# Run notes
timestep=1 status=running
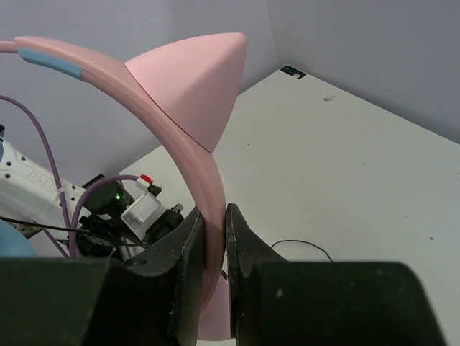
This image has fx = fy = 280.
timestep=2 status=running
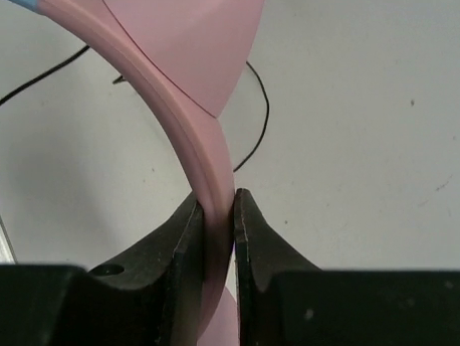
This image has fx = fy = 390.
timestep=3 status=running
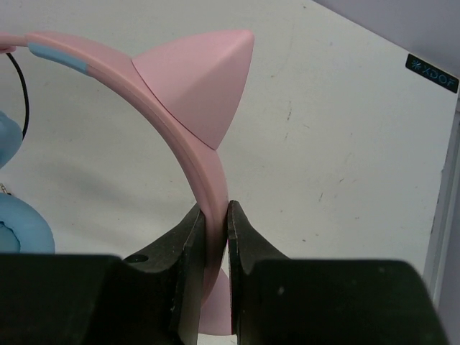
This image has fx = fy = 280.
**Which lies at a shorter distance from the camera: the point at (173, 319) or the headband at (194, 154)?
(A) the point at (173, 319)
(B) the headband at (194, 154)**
A

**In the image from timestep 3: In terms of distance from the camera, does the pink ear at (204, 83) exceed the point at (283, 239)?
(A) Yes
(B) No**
B

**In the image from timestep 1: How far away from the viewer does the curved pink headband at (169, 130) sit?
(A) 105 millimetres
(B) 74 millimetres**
A

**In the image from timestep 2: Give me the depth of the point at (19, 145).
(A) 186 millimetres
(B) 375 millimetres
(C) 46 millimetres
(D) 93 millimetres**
B

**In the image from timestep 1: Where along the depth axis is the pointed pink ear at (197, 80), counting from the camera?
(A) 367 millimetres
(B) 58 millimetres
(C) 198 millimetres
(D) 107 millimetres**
D

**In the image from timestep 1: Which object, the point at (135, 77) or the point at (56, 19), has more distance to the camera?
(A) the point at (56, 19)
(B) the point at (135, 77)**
A

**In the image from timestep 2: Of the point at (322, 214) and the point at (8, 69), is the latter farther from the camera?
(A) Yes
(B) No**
B

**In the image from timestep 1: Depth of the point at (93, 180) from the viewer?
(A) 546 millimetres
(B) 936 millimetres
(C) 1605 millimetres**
B

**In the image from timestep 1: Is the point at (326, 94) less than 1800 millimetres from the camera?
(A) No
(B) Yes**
B

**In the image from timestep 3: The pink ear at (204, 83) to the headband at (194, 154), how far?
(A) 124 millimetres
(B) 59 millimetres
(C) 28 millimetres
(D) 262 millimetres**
C

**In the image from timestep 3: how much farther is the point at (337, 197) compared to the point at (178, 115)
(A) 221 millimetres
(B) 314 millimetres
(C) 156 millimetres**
B

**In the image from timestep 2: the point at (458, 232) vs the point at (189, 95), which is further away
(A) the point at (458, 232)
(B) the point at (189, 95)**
A

